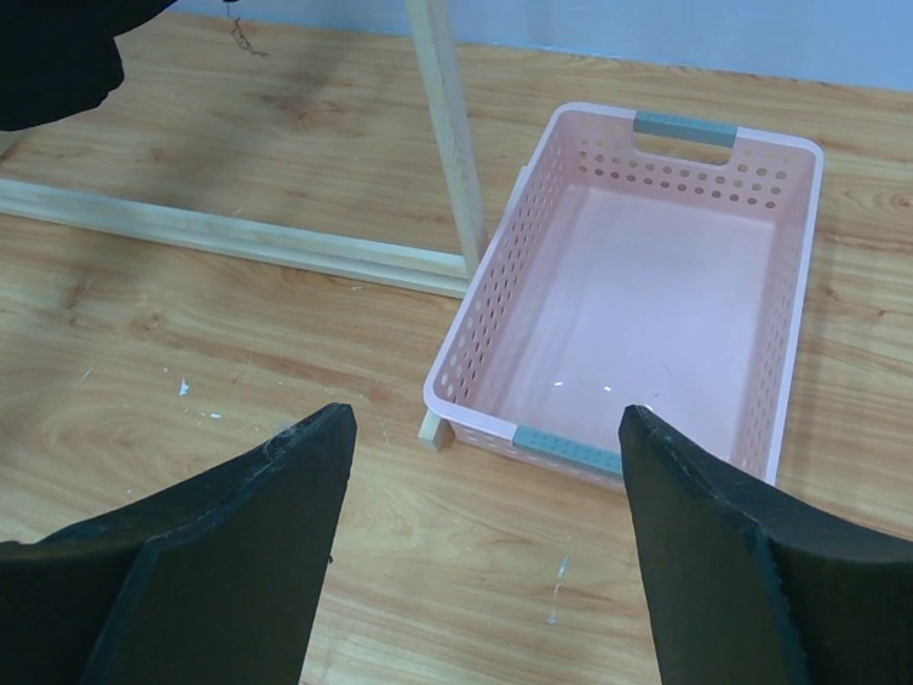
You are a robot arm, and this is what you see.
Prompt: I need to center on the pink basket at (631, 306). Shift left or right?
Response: Right.

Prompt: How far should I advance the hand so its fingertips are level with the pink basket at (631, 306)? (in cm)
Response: 26 centimetres more.

